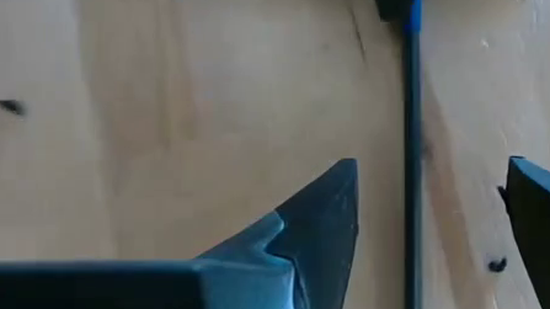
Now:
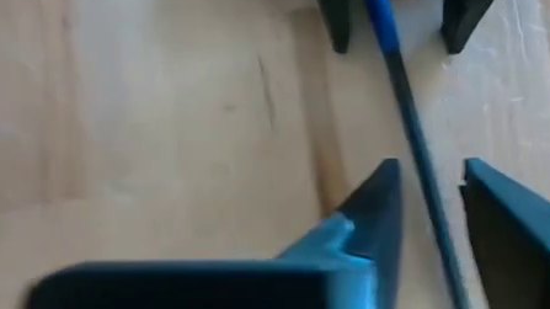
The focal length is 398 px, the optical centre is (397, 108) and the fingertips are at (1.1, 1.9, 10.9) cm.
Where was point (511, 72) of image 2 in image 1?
out of view
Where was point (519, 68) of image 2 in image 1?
out of view
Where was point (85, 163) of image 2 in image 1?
[196, 107]
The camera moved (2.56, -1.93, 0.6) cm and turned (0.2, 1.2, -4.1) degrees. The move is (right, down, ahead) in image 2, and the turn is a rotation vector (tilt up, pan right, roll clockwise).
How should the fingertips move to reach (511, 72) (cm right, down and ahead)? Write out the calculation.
Match in image 1: out of view, so can't triangulate
Estimated depth ≈ 13.6 cm
Right of the camera = (x - centre x) * depth / focal length = (511 - 397) * 13.6 / 398 = 3.9 cm
Down from the camera = (y - centre y) * depth / focal length = (72 - 108) * 13.6 / 398 = -1.2 cm
From the fingertips = (right, down, depth) - fingertips = (3.9, -1.2, 13.6) - (1.1, 1.9, 10.9) = (2.8, -3.1, 2.7) cm
Would the fingertips close on that exact spot? no
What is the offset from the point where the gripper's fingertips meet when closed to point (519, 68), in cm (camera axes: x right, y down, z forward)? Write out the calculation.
Match in image 1: out of view, so can't triangulate
Estimated depth ≈ 13.7 cm
Right of the camera = (x - centre x) * depth / focal length = (519 - 397) * 13.7 / 398 = 4.2 cm
Down from the camera = (y - centre y) * depth / focal length = (68 - 108) * 13.7 / 398 = -1.4 cm
From the fingertips = (right, down, depth) - fingertips = (4.2, -1.4, 13.7) - (1.1, 1.9, 10.9) = (3.1, -3.3, 2.8) cm
Would the fingertips close on that exact spot? no
